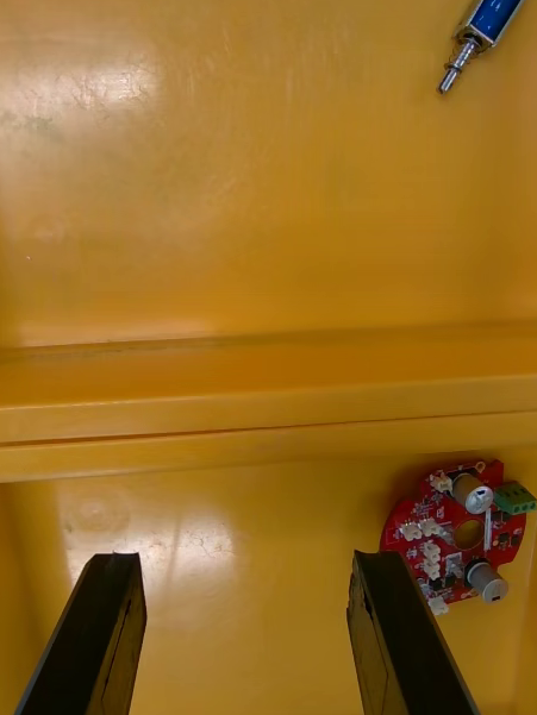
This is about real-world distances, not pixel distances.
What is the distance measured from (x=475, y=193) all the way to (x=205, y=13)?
0.14 meters

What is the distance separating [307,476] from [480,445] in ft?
0.32

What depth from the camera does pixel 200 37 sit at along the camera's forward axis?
193 millimetres

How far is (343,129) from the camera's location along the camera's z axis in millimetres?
208

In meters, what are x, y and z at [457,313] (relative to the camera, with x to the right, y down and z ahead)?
(0.095, -0.022, 0.238)

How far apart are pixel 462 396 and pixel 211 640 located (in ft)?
0.72

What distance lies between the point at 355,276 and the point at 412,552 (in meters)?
0.16

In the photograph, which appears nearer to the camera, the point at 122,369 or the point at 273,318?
the point at 122,369

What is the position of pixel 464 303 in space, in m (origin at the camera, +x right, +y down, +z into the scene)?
(0.098, -0.027, 0.237)

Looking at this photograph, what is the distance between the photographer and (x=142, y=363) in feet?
0.68

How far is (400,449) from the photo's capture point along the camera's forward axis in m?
0.19

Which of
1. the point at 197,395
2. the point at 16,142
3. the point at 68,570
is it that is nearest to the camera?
the point at 197,395

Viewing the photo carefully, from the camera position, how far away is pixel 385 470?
261mm

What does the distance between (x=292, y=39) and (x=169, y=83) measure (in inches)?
2.20

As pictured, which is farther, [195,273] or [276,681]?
[276,681]

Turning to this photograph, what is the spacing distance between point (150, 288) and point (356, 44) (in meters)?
0.14

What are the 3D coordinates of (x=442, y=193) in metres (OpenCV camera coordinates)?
(0.082, -0.077, 0.220)

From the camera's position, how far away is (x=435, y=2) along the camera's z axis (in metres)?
0.20

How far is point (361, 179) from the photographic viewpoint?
0.21m

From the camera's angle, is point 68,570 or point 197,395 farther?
point 68,570

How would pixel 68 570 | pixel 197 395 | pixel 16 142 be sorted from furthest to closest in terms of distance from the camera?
1. pixel 68 570
2. pixel 16 142
3. pixel 197 395

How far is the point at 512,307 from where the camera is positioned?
24.0 cm

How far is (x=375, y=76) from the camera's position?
203 mm
